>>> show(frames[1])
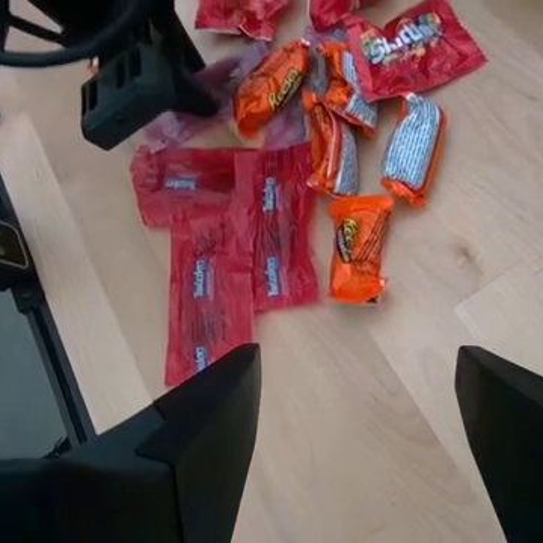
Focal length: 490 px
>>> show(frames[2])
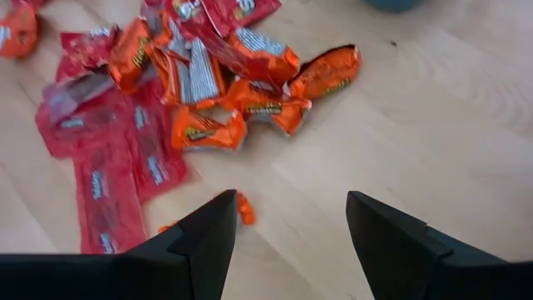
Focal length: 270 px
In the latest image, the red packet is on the left.
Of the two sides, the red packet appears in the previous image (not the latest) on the right.
